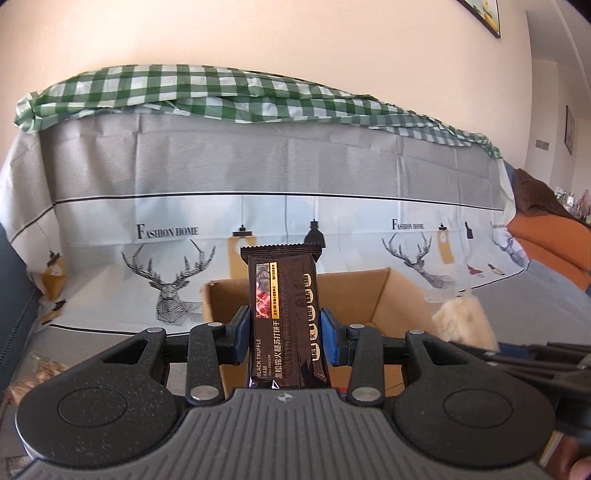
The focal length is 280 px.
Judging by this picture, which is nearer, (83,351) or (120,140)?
(83,351)

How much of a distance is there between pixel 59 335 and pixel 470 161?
128.6cm

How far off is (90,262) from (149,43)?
552 millimetres

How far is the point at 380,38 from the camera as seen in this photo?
26.84 inches

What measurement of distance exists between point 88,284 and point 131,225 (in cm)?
14.7

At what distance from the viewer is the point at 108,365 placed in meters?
0.06

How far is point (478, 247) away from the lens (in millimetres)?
833

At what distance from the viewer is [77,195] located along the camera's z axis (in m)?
0.40

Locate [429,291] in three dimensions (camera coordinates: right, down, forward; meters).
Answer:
(0.351, 0.108, 0.606)

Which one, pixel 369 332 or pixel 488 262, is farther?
pixel 488 262

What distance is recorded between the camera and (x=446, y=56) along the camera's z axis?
79.8cm

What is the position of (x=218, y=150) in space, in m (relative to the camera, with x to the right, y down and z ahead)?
(-0.138, -0.196, 0.521)

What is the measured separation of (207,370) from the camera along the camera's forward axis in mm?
68

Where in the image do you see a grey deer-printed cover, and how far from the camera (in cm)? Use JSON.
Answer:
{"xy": [259, 166], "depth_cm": 56.1}

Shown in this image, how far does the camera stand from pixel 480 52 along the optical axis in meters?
0.88

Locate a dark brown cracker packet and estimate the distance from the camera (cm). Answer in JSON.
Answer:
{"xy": [283, 318], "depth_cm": 12.0}

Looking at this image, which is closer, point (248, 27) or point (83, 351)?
point (83, 351)

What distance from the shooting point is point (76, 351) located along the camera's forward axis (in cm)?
29.3

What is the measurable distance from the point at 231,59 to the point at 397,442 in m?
0.76

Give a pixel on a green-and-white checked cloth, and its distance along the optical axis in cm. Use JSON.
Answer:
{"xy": [222, 92], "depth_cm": 48.1}
